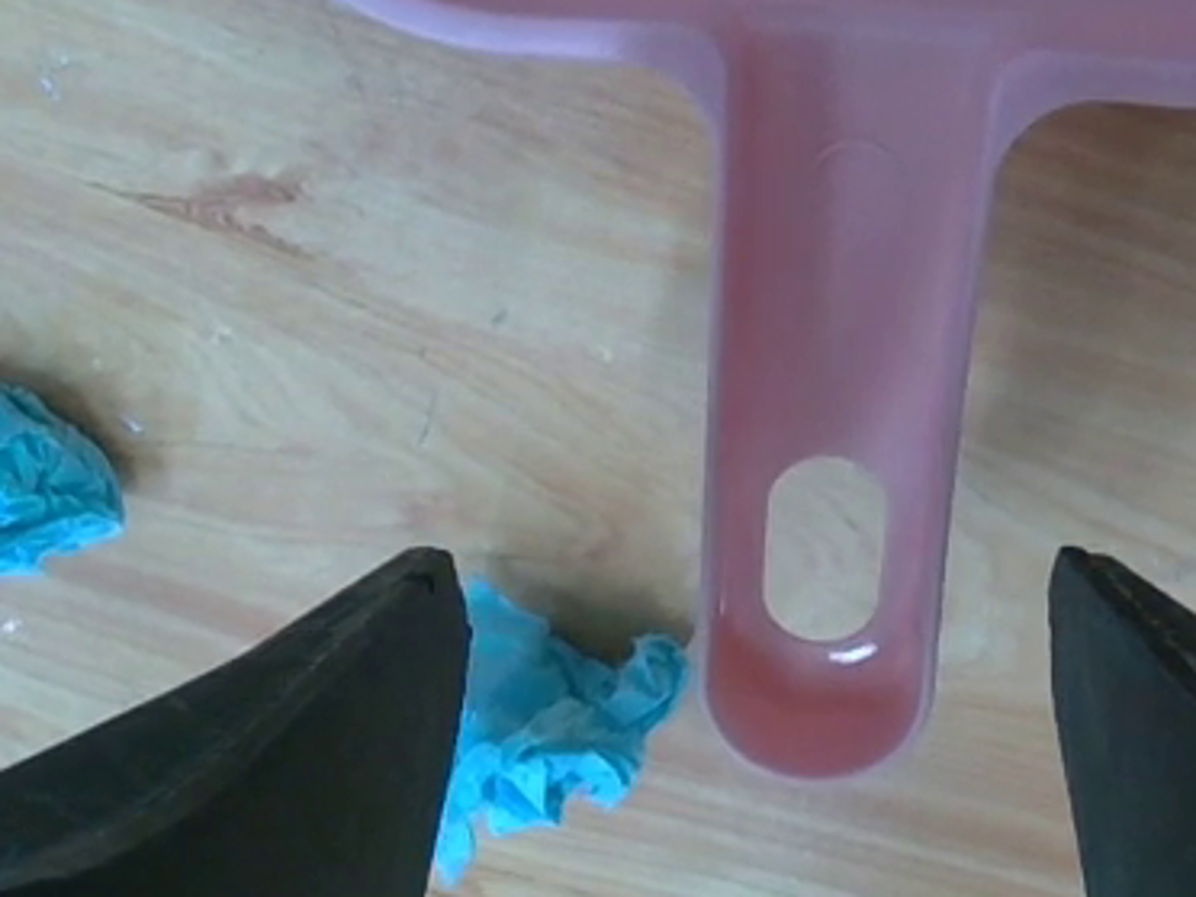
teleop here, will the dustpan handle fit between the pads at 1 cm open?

no

